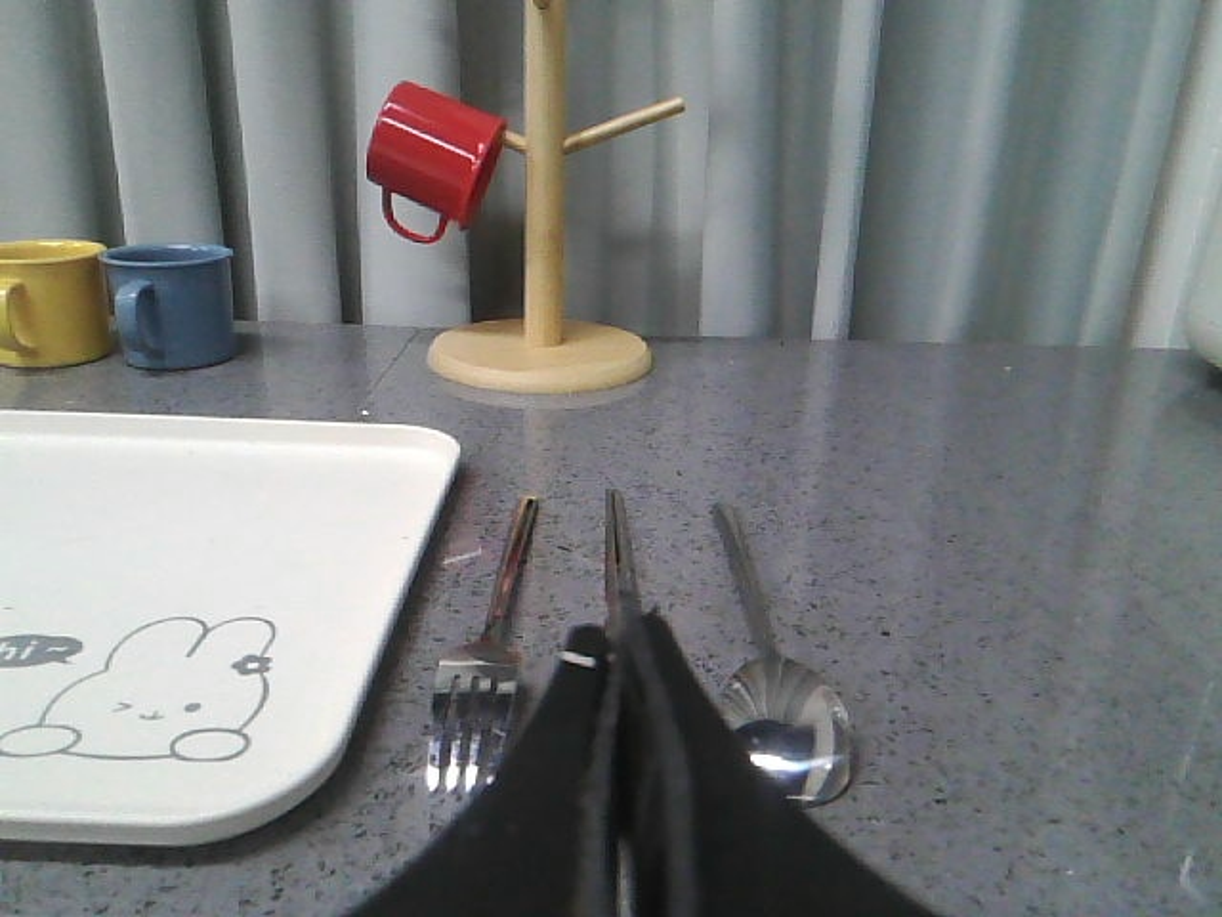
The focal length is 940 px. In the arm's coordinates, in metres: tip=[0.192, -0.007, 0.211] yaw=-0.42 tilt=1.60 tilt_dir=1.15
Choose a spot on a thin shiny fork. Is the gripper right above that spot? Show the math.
Thin shiny fork: pixel (478, 673)
Where the gripper would land: below the picture
Error right in the picture: about -0.043 m
Error up in the picture: about 0.138 m
Picture right, in the arm's axes = (cos(yaw), sin(yaw)) = (cos(-0.42), sin(-0.42)) = (0.913, -0.408)
Picture up, in the arm's axes = (-sin(yaw), cos(yaw)) = (0.408, 0.913)
Move = error right * picture right + error up * picture up = -0.043 * (0.913, -0.408) + 0.138 * (0.408, 0.913) = (0.017, 0.144) m
Target = tip + move = (0.192, -0.007) + (0.017, 0.144) = (0.209, 0.137) m
Distance to move = sqrt(0.017^2 + 0.144^2) = 0.145 m
Lined up (within 0.02 m)? 0.145 >= 0.02, so no
